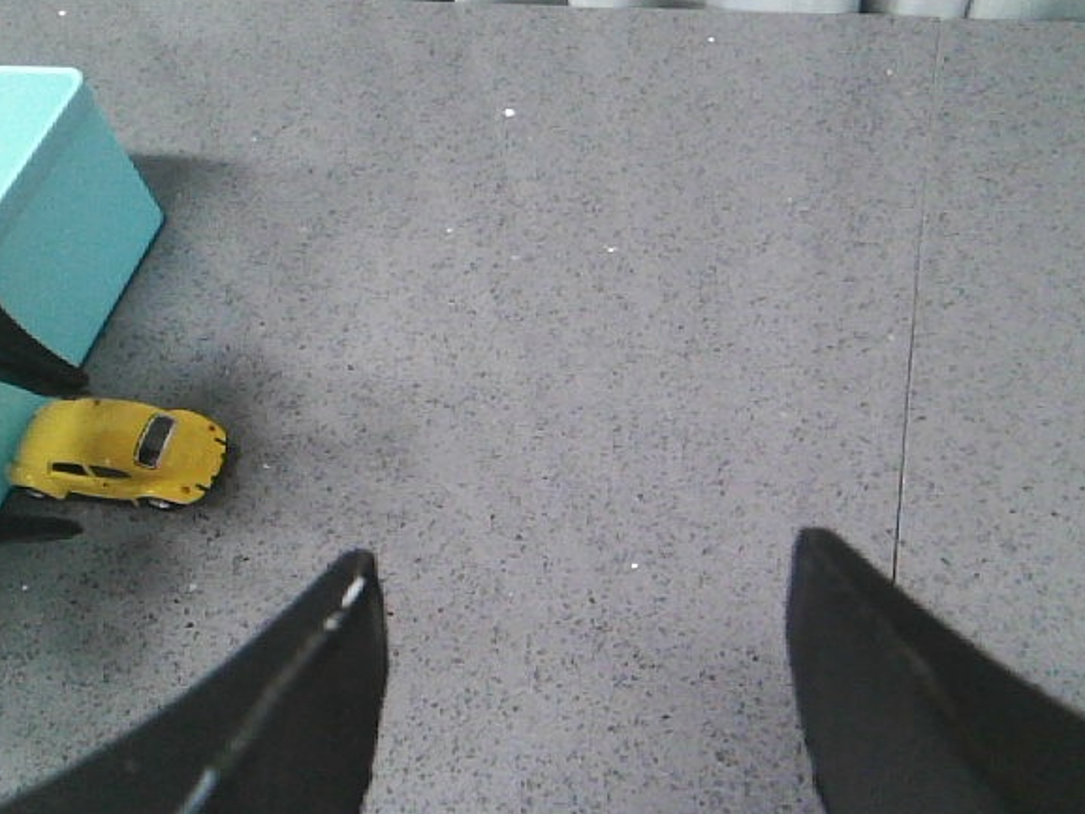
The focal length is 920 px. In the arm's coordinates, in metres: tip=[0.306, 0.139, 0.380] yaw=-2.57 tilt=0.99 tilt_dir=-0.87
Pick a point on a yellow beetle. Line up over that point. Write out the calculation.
Yellow beetle: at (91, 448)
Going straight down, the gripper lands: below the image
Offset right in the image ~ -0.276 m
Offset up in the image ~ 0.177 m
Image right, in the arm's axes = (cos(yaw), sin(yaw)) = (cos(-2.57), sin(-2.57)) = (-0.841, -0.541)
Image up, in the arm's axes = (-sin(yaw), cos(yaw)) = (0.541, -0.841)
Move = offset right * image right + offset up * image up = -0.276 * (-0.841, -0.541) + 0.177 * (0.541, -0.841) = (0.328, 0.000) m
Target = tip + move = (0.306, 0.139) + (0.328, 0.000) = (0.634, 0.139) m
Distance to move = sqrt(0.328**2 + 0.000**2) = 0.328 m
Already lined up (within 0.02 m)? 0.328 >= 0.02, so no
